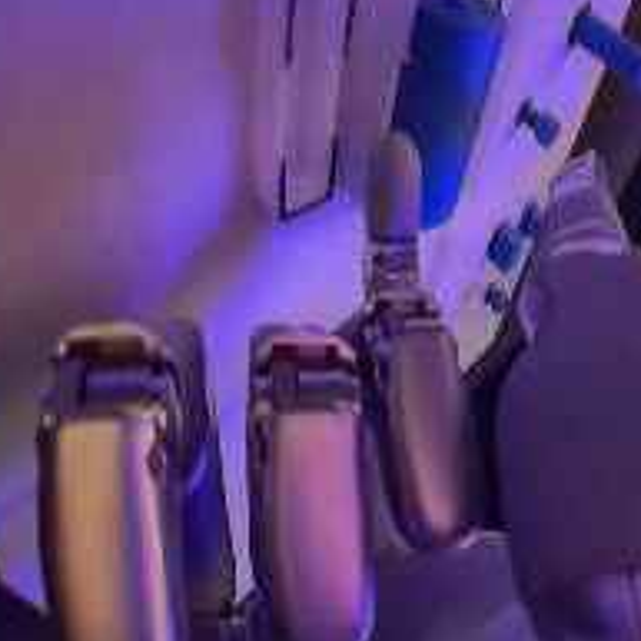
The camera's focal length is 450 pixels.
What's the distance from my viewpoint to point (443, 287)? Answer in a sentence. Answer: From the lens, point (443, 287) is about 25.9cm away.
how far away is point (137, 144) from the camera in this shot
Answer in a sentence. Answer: The camera is separated from point (137, 144) by 9.9cm.
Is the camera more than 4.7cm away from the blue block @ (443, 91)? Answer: yes
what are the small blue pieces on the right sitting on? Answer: the small blue pieces are on a pale, whitish surface.
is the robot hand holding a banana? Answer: no, there's no banana in the robot hand.
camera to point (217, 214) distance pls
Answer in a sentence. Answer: Point (217, 214) appears at a camera distance of 12.6cm.
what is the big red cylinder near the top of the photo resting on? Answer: it's blue, not red, and it's on a pale surface
